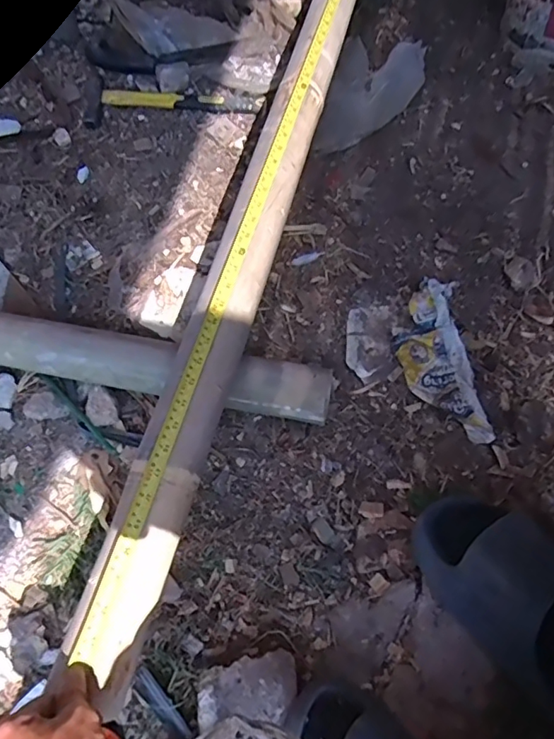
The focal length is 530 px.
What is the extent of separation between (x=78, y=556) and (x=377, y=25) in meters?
1.051

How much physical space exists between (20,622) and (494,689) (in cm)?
51.8

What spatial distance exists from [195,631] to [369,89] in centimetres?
86.8

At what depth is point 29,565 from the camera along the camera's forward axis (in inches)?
25.09

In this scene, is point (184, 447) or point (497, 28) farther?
point (497, 28)

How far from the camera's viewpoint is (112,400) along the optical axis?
68.5 cm

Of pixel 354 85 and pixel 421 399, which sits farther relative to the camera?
pixel 354 85

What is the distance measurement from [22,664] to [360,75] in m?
0.986

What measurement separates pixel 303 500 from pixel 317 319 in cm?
25.8

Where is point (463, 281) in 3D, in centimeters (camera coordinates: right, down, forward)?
(27.4, -12.9, 77.6)

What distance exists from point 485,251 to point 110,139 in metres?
0.658

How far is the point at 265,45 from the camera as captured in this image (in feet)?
3.263

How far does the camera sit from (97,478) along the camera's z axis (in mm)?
650

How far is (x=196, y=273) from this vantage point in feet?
2.566

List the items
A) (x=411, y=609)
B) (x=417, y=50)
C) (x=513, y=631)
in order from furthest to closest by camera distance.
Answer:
1. (x=417, y=50)
2. (x=411, y=609)
3. (x=513, y=631)

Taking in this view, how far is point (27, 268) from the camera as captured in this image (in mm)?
819

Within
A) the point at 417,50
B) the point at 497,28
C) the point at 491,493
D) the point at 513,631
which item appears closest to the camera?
the point at 513,631

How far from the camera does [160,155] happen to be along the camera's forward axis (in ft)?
2.973

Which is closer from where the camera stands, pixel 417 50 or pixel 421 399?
pixel 421 399

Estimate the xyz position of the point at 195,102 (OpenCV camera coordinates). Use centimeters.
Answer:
(-14.5, -47.4, 94.0)

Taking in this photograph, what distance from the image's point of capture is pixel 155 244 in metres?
0.817

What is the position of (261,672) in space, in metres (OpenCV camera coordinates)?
(-0.016, 0.314, 0.547)

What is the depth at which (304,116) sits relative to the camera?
29.49 inches
